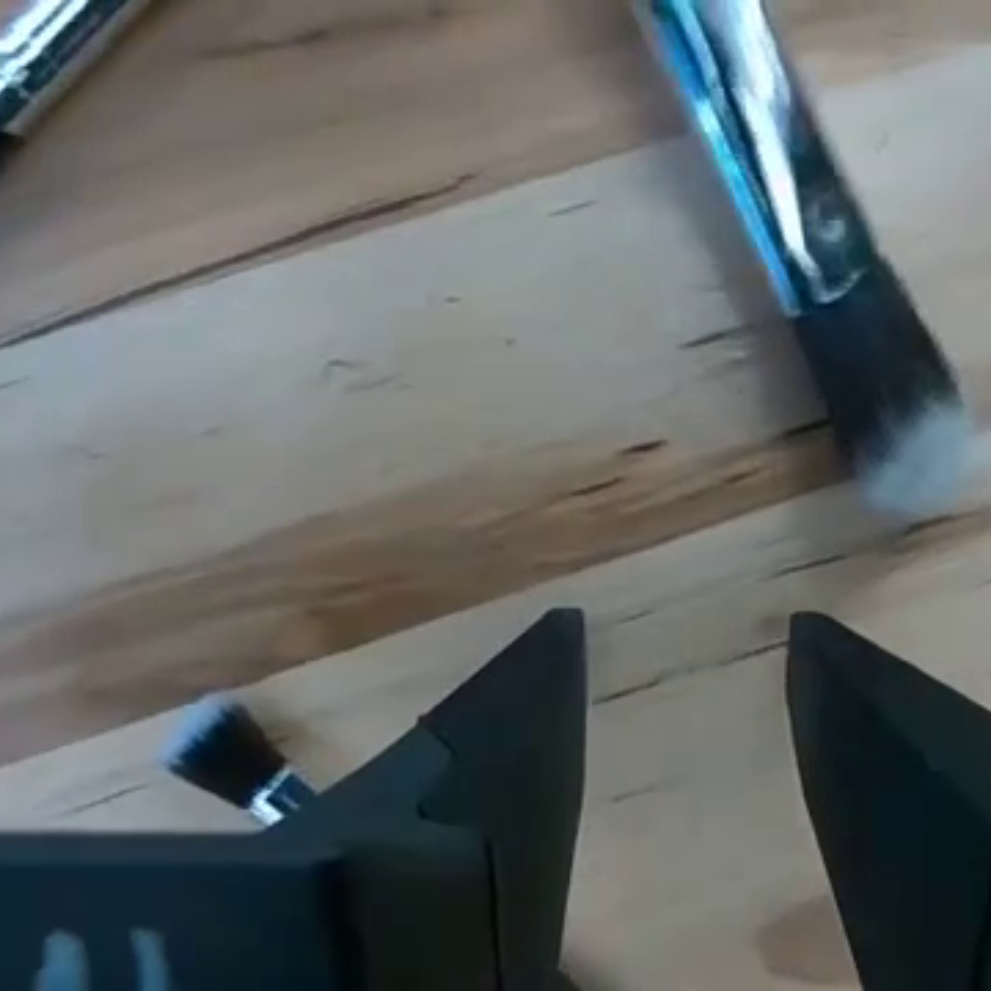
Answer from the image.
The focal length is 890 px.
> Gripper needs to face the silver-ferruled brush. What's the shift across and up/down? Use centimeters. Spell it out.
Right one centimetre; up five centimetres
